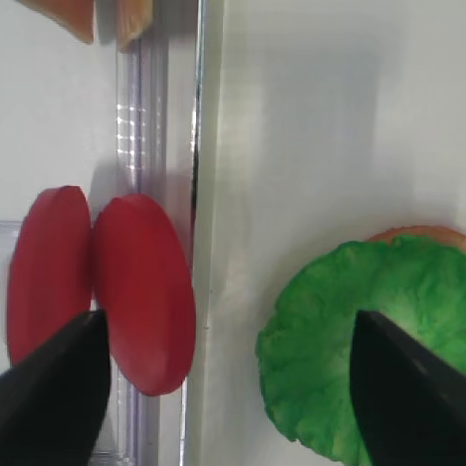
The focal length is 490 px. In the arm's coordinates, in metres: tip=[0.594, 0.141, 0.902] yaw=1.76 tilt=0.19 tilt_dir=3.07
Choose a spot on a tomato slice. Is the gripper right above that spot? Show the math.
Tomato slice: at (142, 286)
Spot straight below the gripper: (215, 229)
Gap right in the picture ≈ -0.028 m
Gap up in the picture ≈ -0.007 m
Picture right, in the arm's axes = (cos(yaw), sin(yaw)) = (cos(1.76), sin(1.76)) = (-0.188, 0.982)
Picture up, in the arm's axes = (-sin(yaw), cos(yaw)) = (-0.982, -0.188)
Move = gap right * picture right + gap up * picture up = -0.028 * (-0.188, 0.982) + (-0.007) * (-0.982, -0.188) = (0.012, -0.026) m
Goal = tip + move = (0.594, 0.141) + (0.012, -0.026) = (0.606, 0.115) m
Length of the move = sqrt(0.012^2 + (-0.026)^2) = 0.029 m
Lined up (within 0.02 m)? 0.029 >= 0.02, so no
